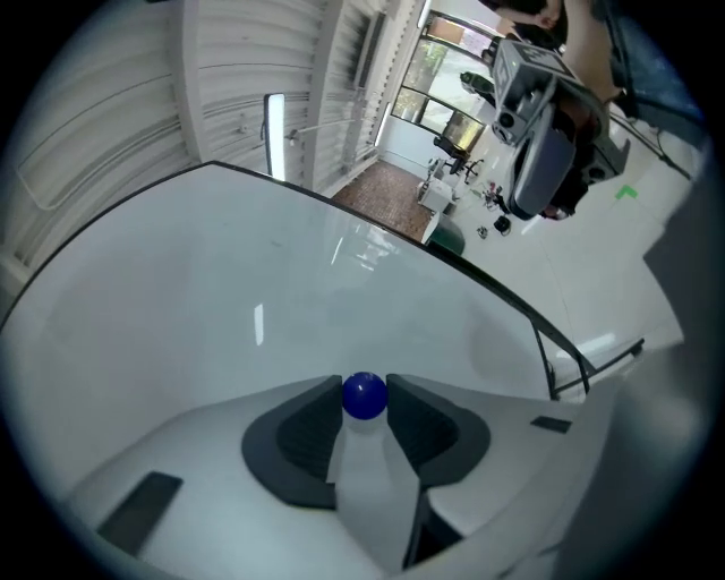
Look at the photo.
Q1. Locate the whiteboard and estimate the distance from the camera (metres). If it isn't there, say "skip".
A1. (227,306), 0.148 m

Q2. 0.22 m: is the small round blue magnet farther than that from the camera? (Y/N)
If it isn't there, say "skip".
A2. N.

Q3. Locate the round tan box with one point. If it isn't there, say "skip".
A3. skip

